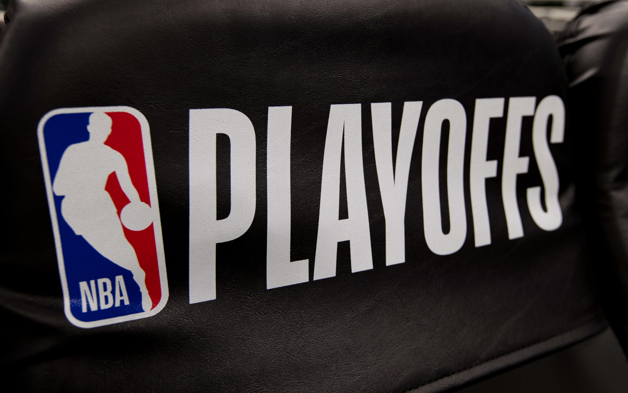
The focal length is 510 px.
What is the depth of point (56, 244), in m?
0.317
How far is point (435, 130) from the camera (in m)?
0.416
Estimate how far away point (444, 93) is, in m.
0.417
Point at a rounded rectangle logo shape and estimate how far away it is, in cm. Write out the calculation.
Pixel: (103, 213)
Edges: (88, 108), (120, 321)
Size in the image = sqrt((120 - 88)^2 + (321 - 108)^2) = 215 px
True size: about 13.8 cm
Distance = focal length * true size / size in the image = 510 * 13.8 / 215 = 32.7 cm
